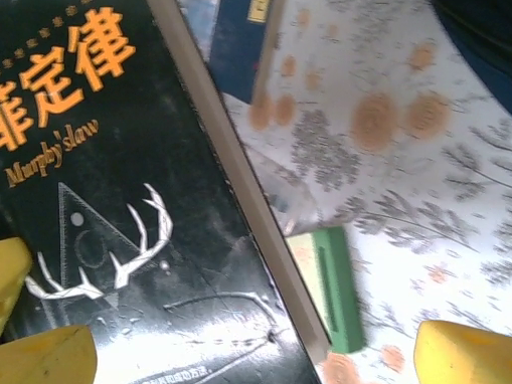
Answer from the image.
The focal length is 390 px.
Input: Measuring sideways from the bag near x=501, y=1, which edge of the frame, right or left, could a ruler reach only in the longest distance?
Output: left
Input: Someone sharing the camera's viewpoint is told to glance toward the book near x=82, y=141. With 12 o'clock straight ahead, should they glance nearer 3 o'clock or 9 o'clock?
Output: 9 o'clock
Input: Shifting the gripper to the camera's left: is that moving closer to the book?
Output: yes
